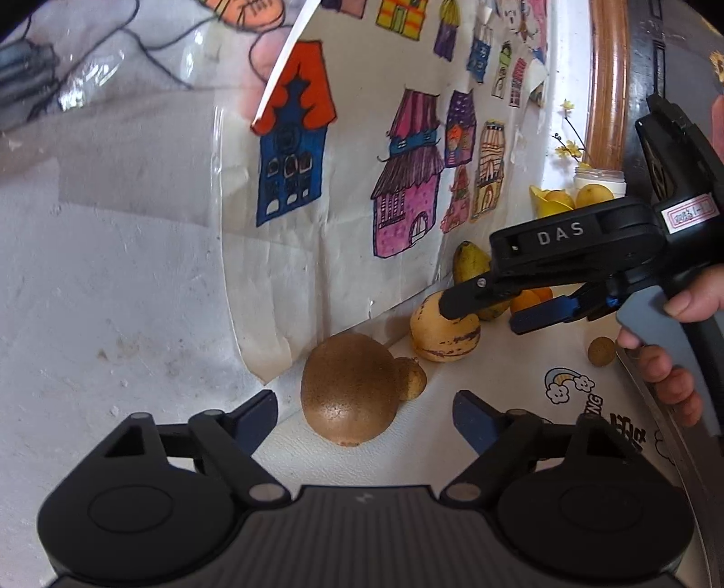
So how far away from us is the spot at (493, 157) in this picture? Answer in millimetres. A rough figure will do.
approximately 289 mm
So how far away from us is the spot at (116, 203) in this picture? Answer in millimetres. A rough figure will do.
approximately 83 mm
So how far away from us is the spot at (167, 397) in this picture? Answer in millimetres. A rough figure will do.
approximately 126 mm
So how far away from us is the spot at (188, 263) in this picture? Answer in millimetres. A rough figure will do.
approximately 114 mm
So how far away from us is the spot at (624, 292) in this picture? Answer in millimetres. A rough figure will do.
approximately 133 mm
